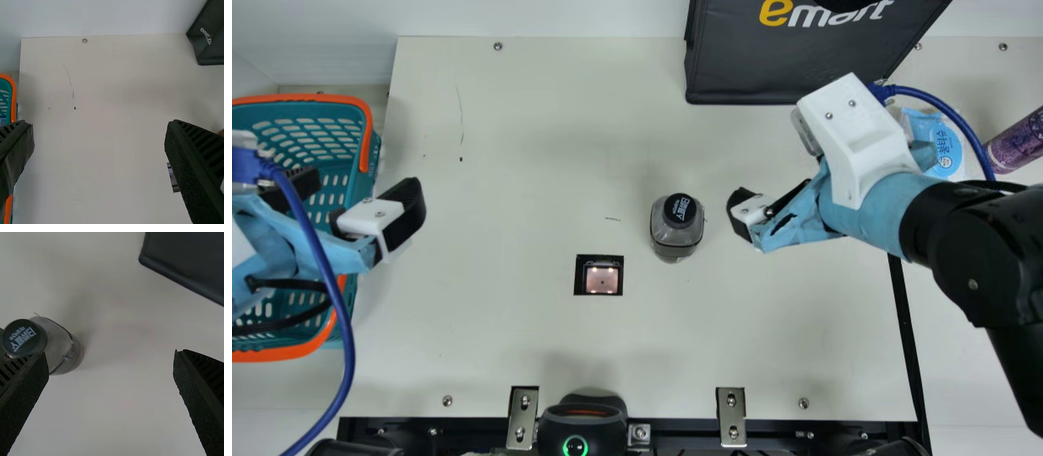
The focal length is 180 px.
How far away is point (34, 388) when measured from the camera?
0.100m

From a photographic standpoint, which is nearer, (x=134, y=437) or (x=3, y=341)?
(x=3, y=341)

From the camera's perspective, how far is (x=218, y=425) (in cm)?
6.0

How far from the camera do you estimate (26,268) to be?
14.81 inches

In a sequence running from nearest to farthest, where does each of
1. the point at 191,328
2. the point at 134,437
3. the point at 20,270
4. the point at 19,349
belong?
the point at 19,349, the point at 134,437, the point at 191,328, the point at 20,270

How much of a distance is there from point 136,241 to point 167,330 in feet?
0.659

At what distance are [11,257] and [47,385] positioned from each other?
0.269 metres

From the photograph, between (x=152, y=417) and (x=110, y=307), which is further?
(x=110, y=307)

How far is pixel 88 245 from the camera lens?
38.2cm

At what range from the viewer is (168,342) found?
0.343 m

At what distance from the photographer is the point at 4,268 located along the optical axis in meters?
0.377

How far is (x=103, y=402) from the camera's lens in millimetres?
329

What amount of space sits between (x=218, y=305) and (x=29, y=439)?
430 mm

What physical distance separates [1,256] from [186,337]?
403 mm

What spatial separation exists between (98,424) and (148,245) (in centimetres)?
33.2

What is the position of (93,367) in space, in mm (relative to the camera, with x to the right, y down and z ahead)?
(-33, 43, 340)

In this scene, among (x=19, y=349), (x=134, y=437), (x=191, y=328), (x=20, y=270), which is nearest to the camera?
(x=19, y=349)

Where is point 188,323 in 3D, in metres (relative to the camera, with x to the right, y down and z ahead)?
(0.150, -0.040, 0.348)

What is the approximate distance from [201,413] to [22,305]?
0.374 metres

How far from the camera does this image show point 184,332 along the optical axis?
1.135 ft

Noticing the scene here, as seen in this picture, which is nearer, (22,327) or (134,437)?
(22,327)

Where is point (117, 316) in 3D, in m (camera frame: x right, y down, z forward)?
(0.010, -0.054, 0.355)

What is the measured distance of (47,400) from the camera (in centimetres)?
33.3
